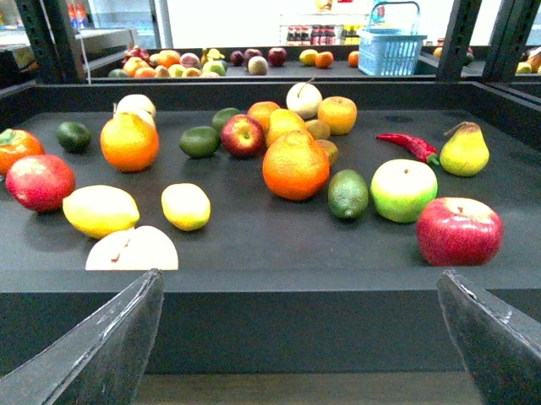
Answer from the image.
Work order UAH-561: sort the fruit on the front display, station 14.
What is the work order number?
UAH-561
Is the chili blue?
No, it's red.
Let me know the depth of the point at (x=199, y=170). I need it in inches. Digits only.
24.1
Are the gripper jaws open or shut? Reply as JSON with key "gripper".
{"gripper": "open"}
The red apple near (x=458, y=230) — depth? I need it in inches. Digits only.
13.0
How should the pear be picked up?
Grip it gently around its wide lower part so it doesn't bruise or slip.
